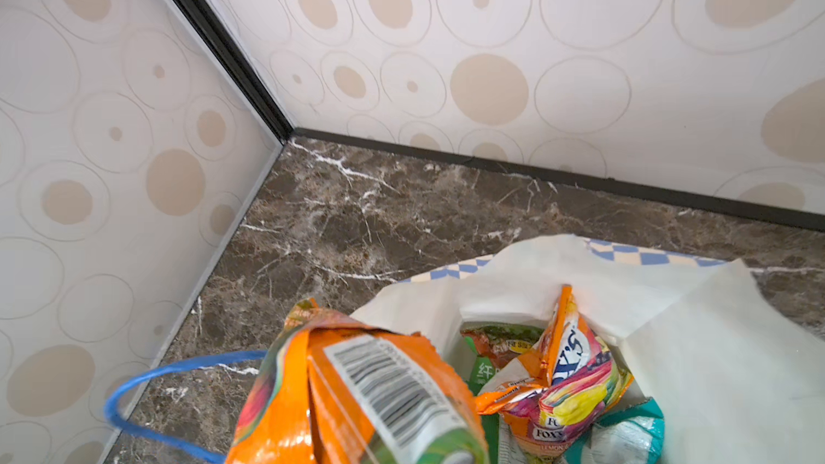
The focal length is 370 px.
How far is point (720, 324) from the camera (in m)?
0.21
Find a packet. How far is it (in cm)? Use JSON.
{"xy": [358, 425], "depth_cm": 8.0}
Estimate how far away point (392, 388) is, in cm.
8.5
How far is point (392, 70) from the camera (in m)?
0.53
